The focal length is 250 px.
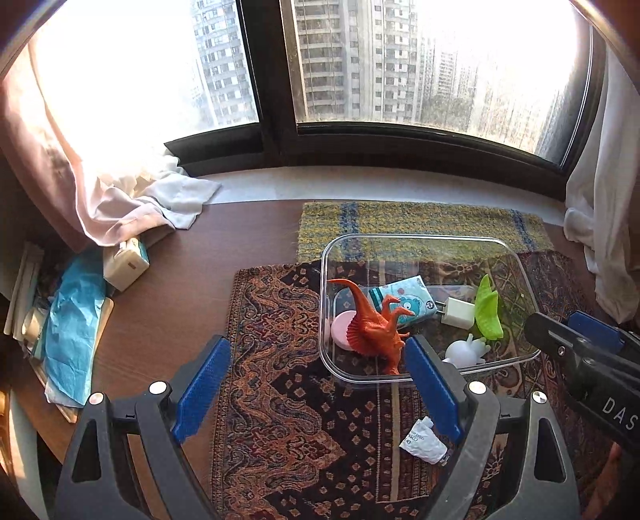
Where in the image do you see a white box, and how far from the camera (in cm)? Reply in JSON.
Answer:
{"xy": [125, 265], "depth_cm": 29.1}

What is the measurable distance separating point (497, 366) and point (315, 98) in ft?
1.846

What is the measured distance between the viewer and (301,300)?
318mm

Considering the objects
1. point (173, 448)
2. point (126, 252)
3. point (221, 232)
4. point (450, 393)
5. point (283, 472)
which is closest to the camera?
point (173, 448)

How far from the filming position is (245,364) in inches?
10.56

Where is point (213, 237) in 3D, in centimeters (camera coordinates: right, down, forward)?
(-17.2, -5.2, 38.0)

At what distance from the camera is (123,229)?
292mm

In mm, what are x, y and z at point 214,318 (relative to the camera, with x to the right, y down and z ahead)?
(-135, 66, 299)

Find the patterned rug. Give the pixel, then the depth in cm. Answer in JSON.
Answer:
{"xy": [279, 361], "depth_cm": 27.3}

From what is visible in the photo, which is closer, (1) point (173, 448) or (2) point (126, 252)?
(1) point (173, 448)

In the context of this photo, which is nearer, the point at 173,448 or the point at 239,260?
the point at 173,448

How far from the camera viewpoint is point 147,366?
9.76 inches

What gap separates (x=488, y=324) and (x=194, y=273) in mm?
407

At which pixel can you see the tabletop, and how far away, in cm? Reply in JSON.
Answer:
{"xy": [160, 280], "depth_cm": 32.6}

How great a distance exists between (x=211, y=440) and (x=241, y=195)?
1.400ft

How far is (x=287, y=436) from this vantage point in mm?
219

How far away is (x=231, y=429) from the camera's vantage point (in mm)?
220

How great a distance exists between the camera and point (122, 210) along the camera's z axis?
314mm

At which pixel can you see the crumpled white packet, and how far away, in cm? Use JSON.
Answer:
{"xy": [423, 440], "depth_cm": 19.2}

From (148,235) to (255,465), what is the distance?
38.3cm

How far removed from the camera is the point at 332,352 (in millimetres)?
273
